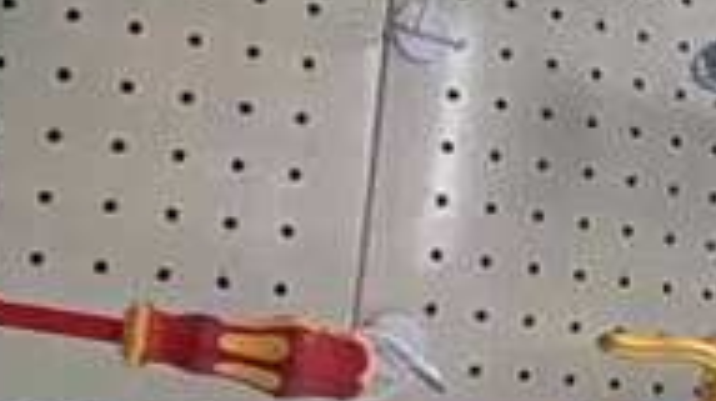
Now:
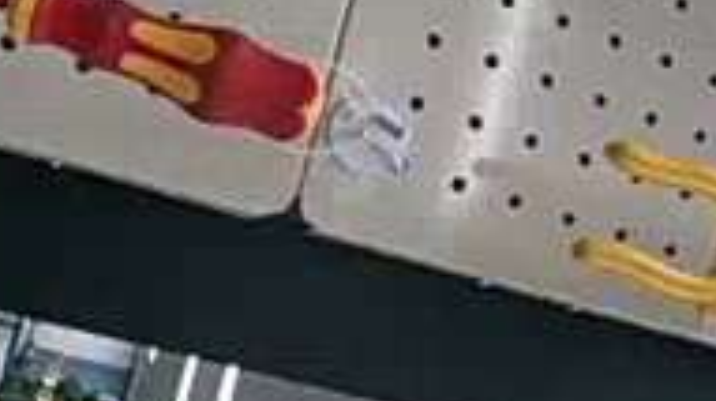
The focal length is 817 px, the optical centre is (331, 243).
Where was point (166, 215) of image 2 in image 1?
out of view
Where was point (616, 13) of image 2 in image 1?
[580, 199]
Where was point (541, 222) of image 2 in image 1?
[548, 389]
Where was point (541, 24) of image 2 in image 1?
[521, 222]
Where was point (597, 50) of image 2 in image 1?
[570, 234]
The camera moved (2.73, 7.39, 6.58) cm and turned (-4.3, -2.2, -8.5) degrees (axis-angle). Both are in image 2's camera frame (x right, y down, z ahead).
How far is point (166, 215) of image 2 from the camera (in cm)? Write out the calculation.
In image 1: out of view, so can't triangulate
Estimated depth: about 37.0 cm
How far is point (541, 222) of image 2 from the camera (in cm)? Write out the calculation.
In image 1: (548, 389)
Lens distortion: small
Corrected for the turn = (548, 389) rotated by (4.3, 2.2, 8.5) degrees = (559, 360)
Disparity in y = 360 - 222 = 138 px
Pixels from centre = 360 - 243 = 117 px
Depth = (focal length * move down - pixels from centre * move ahead) / disparity = (817 * 7.39 - 117 * 6.58) / 138 = (6037.63 - 769.86) / 138 = 5267.77 / 138 = 38.2 cm
